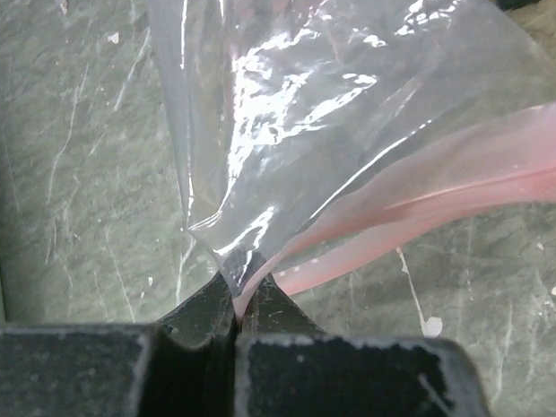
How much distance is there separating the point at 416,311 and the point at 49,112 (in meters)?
0.358

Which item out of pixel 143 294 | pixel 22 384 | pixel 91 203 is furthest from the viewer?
pixel 91 203

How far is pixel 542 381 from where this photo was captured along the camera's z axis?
0.243 metres

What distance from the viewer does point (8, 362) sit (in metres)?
0.031

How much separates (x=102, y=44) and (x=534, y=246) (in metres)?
0.383

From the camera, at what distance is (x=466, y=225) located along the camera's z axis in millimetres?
263

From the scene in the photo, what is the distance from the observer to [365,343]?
0.034 m

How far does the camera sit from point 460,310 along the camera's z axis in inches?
10.17

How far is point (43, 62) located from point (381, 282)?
36.5 cm

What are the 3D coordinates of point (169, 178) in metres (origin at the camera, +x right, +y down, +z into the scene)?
(-0.089, -0.025, 0.317)

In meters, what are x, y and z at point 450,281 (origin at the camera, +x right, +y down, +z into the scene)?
(0.116, 0.049, 0.262)

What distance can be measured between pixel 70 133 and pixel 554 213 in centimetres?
38.6

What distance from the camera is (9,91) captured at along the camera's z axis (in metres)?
0.368

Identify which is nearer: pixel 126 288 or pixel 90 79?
pixel 126 288

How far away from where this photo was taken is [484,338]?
0.831 ft

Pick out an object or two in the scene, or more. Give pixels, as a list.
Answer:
- zip-top bag (317, 111)
- zipper (459, 174)

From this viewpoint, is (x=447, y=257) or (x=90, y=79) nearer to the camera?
(x=447, y=257)

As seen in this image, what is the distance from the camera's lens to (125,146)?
1.085 feet
